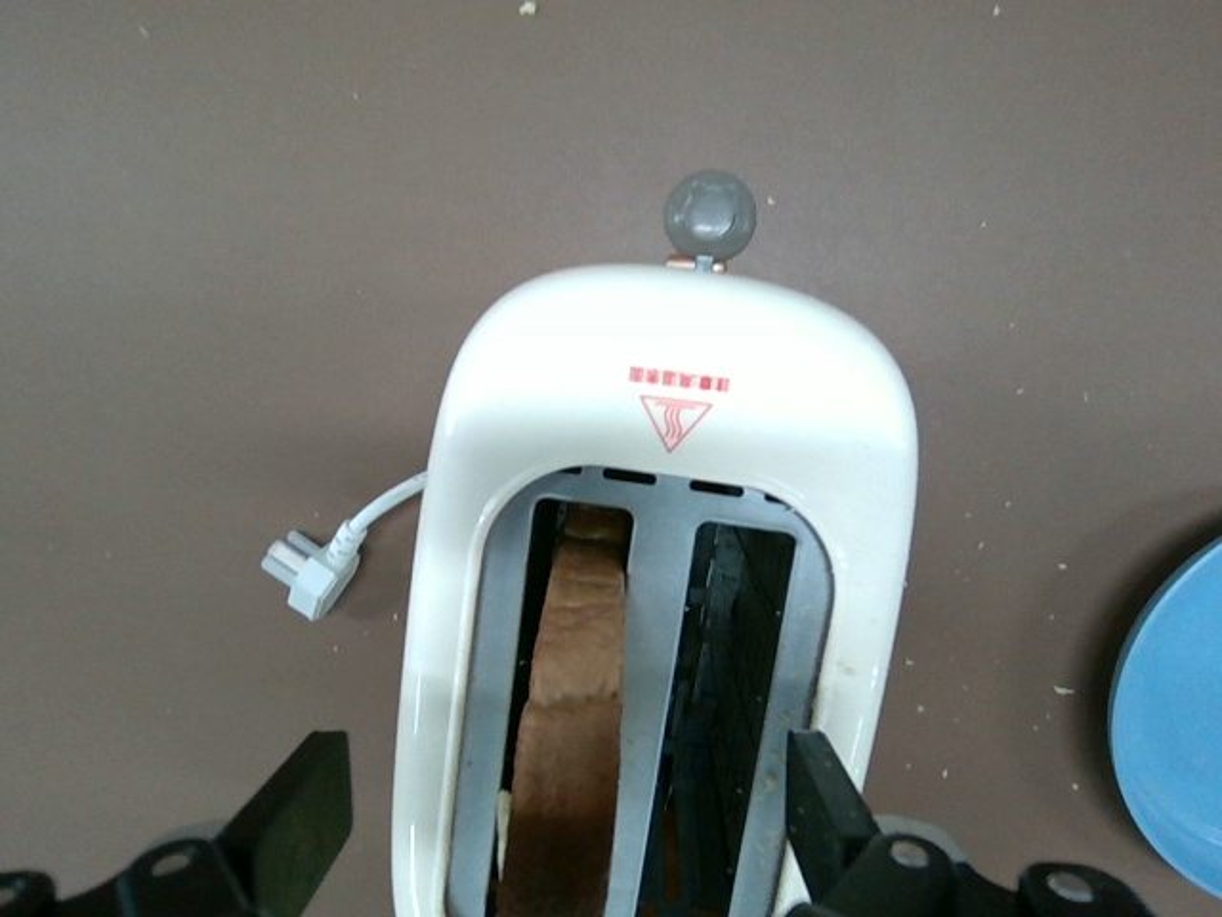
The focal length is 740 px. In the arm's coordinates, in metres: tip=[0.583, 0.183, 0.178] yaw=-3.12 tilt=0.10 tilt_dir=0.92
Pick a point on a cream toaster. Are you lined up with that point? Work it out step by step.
Cream toaster: at (667, 363)
Spot straight below the gripper: (570, 746)
Gap right in the image ≈ 0.023 m
Gap up in the image ≈ 0.084 m
Image right, in the arm's axes = (cos(yaw), sin(yaw)) = (cos(-3.12), sin(-3.12)) = (-1.000, -0.022)
Image up, in the arm's axes = (-sin(yaw), cos(yaw)) = (0.022, -1.000)
Move = gap right * image right + gap up * image up = 0.023 * (-1.000, -0.022) + 0.084 * (0.022, -1.000) = (-0.021, -0.085) m
Target = tip + move = (0.583, 0.183) + (-0.021, -0.085) = (0.562, 0.098) m
Distance to move = sqrt((-0.021)^2 + (-0.085)^2) = 0.088 m
Lined up (within 0.02 m)? 0.088 >= 0.02, so no
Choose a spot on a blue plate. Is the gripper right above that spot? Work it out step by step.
Blue plate: at (1173, 747)
Spot straight below the gripper: (570, 746)
Gap right in the image ≈ 0.258 m
Gap up in the image ≈ -0.103 m
Image right, in the arm's axes = (cos(yaw), sin(yaw)) = (cos(-3.12), sin(-3.12)) = (-1.000, -0.022)
Image up, in the arm's axes = (-sin(yaw), cos(yaw)) = (0.022, -1.000)
Move = gap right * image right + gap up * image up = 0.258 * (-1.000, -0.022) + (-0.103) * (0.022, -1.000) = (-0.260, 0.097) m
Target = tip + move = (0.583, 0.183) + (-0.260, 0.097) = (0.323, 0.280) m
Distance to move = sqrt((-0.260)^2 + 0.097^2) = 0.278 m
Lined up (within 0.02 m)? 0.278 >= 0.02, so no
